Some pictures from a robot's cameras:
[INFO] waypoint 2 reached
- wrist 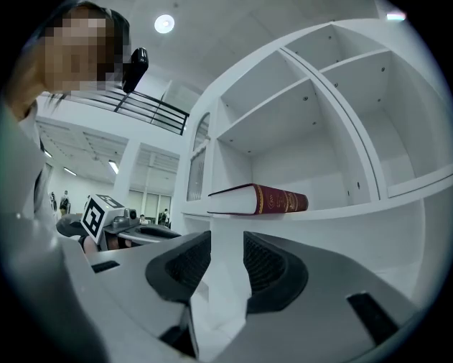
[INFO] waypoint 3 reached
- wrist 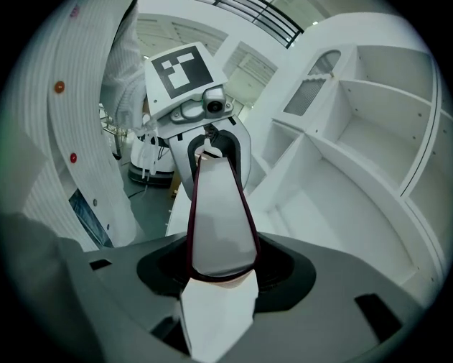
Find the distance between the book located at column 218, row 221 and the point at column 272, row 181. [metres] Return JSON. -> {"result_m": 0.51}
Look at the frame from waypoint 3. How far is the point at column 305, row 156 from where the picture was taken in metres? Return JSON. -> {"result_m": 0.46}
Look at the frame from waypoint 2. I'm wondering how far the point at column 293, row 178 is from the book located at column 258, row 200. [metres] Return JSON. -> {"result_m": 0.34}
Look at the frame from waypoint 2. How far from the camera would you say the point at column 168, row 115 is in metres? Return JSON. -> {"result_m": 2.22}
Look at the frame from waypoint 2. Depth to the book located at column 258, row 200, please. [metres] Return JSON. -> {"result_m": 0.14}
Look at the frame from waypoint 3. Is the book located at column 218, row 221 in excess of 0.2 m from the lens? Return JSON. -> {"result": false}
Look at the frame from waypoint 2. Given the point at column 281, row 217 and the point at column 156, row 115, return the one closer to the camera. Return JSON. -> {"result": "point at column 281, row 217"}
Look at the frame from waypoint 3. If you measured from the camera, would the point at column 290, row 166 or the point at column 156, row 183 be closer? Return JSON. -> {"result": "point at column 290, row 166"}
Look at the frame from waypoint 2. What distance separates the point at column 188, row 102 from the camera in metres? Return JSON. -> {"result_m": 3.06}
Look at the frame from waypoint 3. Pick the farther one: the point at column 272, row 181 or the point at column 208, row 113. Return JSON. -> {"result": "point at column 272, row 181"}
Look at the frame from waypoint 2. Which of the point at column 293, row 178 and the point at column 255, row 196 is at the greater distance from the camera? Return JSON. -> {"result": "point at column 293, row 178"}
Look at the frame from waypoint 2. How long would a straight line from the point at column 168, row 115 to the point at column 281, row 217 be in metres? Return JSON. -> {"result_m": 3.03}
